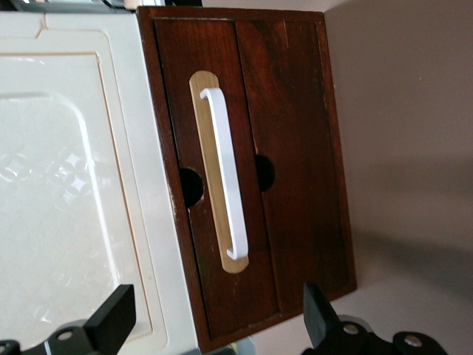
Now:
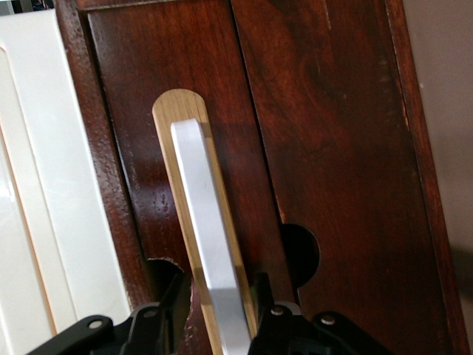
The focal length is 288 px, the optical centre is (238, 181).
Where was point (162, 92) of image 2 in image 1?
[194, 71]
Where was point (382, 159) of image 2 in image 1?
[311, 124]
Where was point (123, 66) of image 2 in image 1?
[173, 54]
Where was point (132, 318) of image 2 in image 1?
on the gripper
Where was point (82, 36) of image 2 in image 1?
[151, 33]
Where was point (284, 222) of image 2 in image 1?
[257, 153]
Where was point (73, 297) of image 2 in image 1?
[136, 185]
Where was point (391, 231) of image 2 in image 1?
[314, 165]
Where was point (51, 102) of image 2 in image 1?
[131, 69]
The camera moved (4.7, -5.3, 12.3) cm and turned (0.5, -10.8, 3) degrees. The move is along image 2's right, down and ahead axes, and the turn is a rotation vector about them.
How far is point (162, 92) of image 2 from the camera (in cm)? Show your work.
In image 1: (194, 71)
Lens distortion: small
With the camera's turn undone = (194, 71) rotated by (-0.5, 10.8, -3) degrees = (243, 76)
Disparity in x = 243 - 162 = 81 px
Pixels from centre = 243 - 238 = 5 px
Depth = (focal length * move right - pixels from centre * move ahead) / disparity = (288 * 4.7 - 5 * 12.3) / 81 = (1353.6 - 61.5) / 81 = 1292.1 / 81 = 16.0 cm
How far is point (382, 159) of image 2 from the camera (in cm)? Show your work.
In image 1: (311, 124)
Lens distortion: small
With the camera's turn undone = (311, 124) rotated by (-0.5, 10.8, -3) degrees = (369, 117)
Disparity in y = 117 - 159 = -42 px
Pixels from centre = 117 - 181 = -64 px
Depth = (focal length * move down - pixels from centre * move ahead) / disparity = (288 * (-5.3) - (-64) * 12.3) / (-42) = (-1526.4 - (-787.2)) / (-42) = -739.2 / (-42) = 17.6 cm
